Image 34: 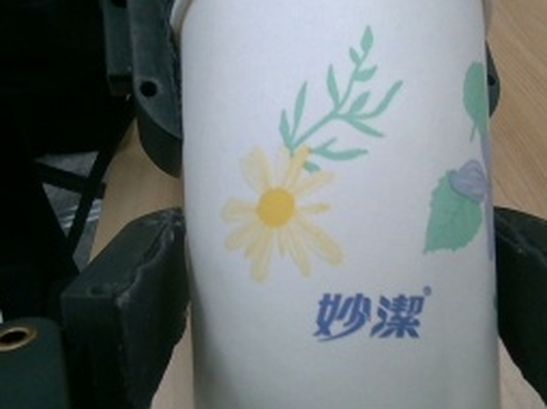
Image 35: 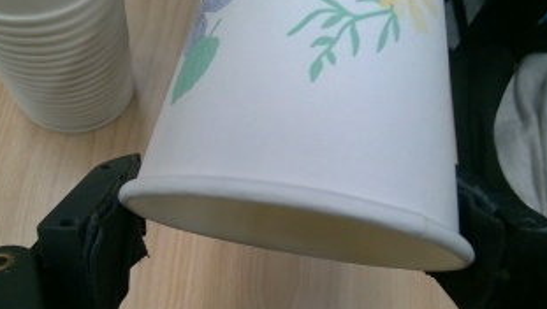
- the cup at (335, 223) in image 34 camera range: 72mm
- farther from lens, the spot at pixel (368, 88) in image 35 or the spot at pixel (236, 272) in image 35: the spot at pixel (236, 272) in image 35
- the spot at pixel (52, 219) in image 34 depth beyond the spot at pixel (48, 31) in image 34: 155mm
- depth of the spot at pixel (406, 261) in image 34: 72mm
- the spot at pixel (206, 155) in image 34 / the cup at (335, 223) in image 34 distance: 27mm
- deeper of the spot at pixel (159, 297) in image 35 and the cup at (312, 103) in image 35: the spot at pixel (159, 297) in image 35
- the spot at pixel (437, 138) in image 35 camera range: 70mm
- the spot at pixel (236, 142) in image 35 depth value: 59mm
